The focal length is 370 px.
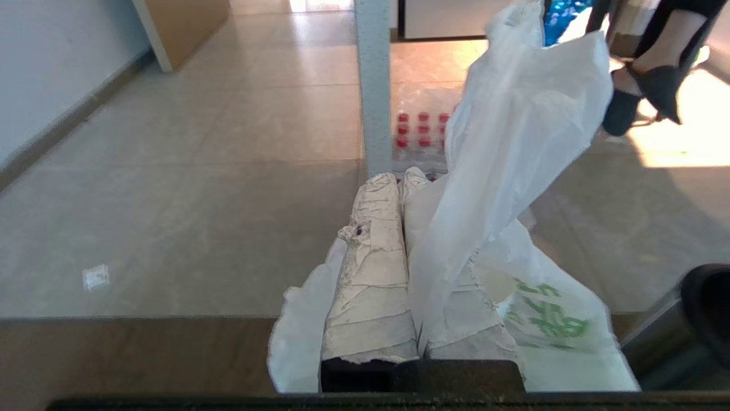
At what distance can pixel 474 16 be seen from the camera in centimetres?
206.1

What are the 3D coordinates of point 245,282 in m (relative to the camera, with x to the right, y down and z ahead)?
(-0.307, 0.191, 0.943)

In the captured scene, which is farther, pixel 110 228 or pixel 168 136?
pixel 168 136

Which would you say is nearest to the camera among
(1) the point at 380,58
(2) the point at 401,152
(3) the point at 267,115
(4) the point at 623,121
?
(1) the point at 380,58

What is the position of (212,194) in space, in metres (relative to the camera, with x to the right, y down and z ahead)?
(-0.503, -0.044, 1.210)

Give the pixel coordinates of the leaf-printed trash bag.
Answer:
[514, 149]

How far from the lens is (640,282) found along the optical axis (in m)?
0.914

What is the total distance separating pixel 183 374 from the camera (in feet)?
2.556

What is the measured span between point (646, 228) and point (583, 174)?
0.855ft

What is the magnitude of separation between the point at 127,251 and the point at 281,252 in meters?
0.446

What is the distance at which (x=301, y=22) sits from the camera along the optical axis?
2.527 m

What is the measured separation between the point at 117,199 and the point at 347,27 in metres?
1.753

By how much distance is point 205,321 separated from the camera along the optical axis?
868 mm

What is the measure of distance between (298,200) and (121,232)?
532mm

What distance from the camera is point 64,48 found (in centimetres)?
152.3

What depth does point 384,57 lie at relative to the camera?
18.57 inches

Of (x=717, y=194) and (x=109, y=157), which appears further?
(x=109, y=157)

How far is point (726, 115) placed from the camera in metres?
1.479
